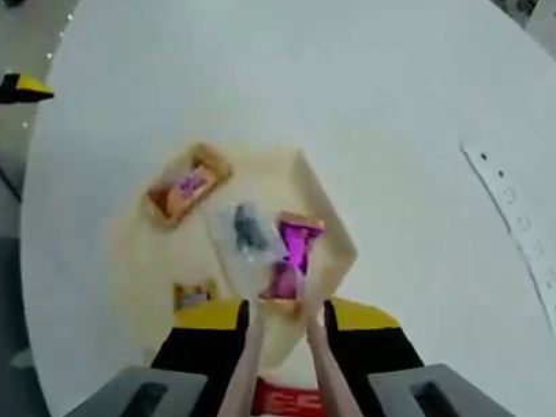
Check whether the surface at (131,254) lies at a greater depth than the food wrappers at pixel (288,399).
Yes.
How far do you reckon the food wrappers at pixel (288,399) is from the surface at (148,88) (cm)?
The distance is about 40.6 centimeters.
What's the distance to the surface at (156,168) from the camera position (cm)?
Somewhere near 30.2 centimeters.
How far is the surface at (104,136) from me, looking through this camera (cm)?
It's about 32.1 centimeters away.
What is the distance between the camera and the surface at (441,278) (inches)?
That's 9.9 inches.
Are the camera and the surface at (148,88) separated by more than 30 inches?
No.
